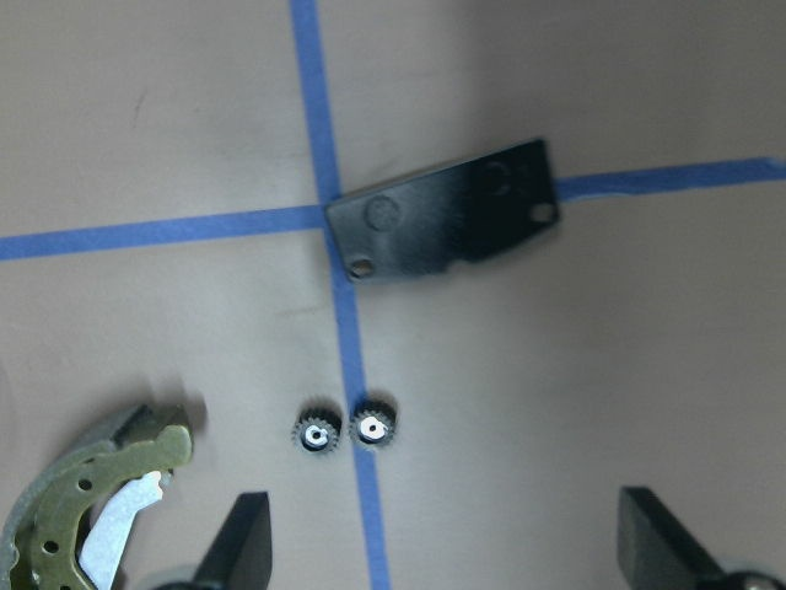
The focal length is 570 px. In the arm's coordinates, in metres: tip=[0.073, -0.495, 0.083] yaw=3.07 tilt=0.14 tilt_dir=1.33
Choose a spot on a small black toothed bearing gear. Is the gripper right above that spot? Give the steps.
Small black toothed bearing gear: pixel (317, 427)
Where the gripper would land: (430, 369)
Gap right in the picture ≈ -0.051 m
Gap up in the picture ≈ -0.025 m
Picture right, in the arm's axes = (cos(yaw), sin(yaw)) = (cos(3.07), sin(3.07)) = (-0.997, 0.072)
Picture up, in the arm's axes = (-sin(yaw), cos(yaw)) = (-0.072, -0.997)
Move = gap right * picture right + gap up * picture up = -0.051 * (-0.997, 0.072) + (-0.025) * (-0.072, -0.997) = (0.053, 0.021) m
Goal = tip + move = (0.073, -0.495) + (0.053, 0.021) = (0.126, -0.474) m
Length of the move = sqrt(0.053^2 + 0.021^2) = 0.057 m
Lined up (within 0.02 m)? 0.057 >= 0.02, so no
